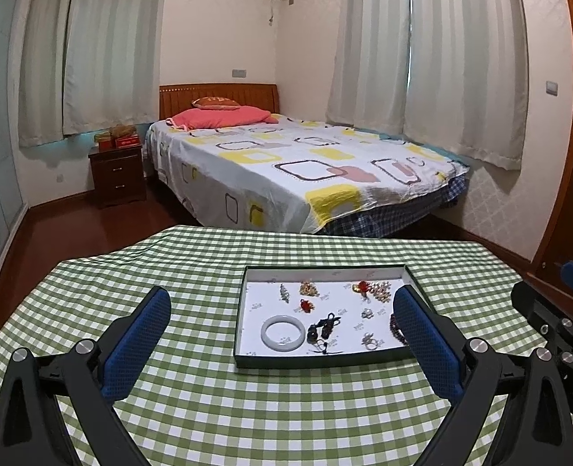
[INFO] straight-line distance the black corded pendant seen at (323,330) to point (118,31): 8.6 ft.
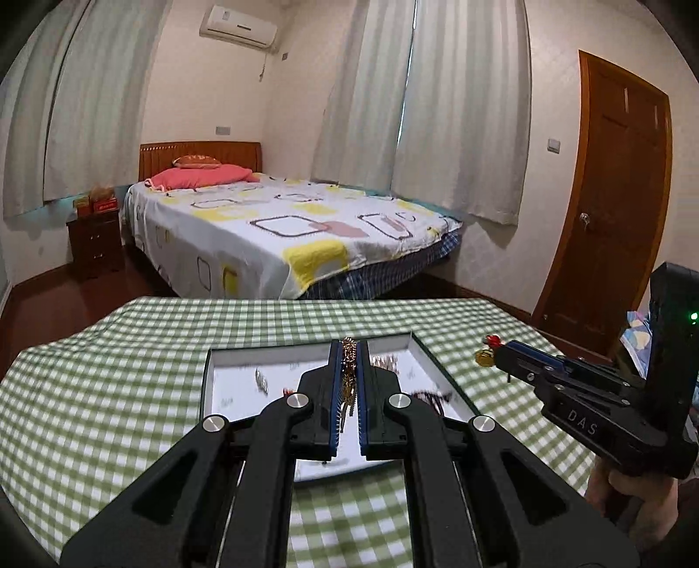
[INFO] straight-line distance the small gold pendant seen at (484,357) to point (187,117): 9.2 ft.
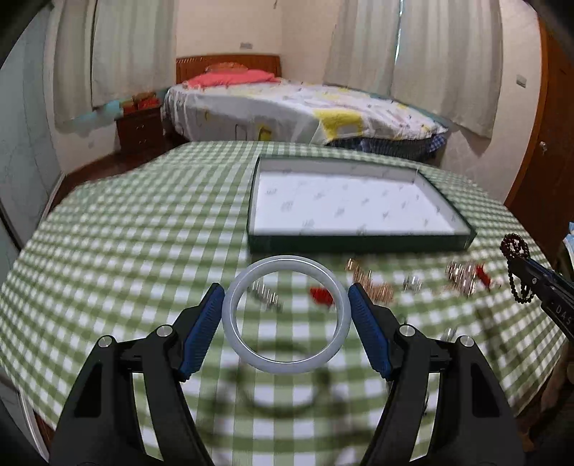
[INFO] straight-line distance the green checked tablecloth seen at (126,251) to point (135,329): 0.4 ft.
